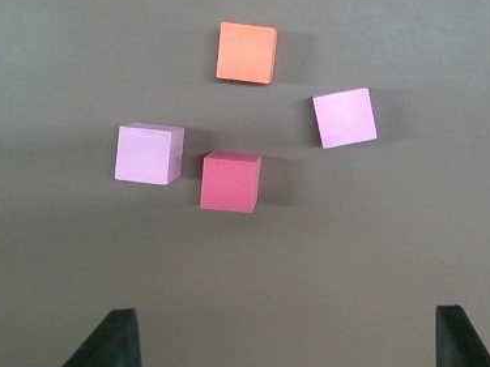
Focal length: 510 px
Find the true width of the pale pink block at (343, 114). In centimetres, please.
about 6.1 centimetres
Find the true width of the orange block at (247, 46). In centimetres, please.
about 6.1 centimetres
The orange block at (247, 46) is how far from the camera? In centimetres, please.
about 55.8 centimetres
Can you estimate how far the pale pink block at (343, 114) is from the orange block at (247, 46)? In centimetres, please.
about 12.9 centimetres
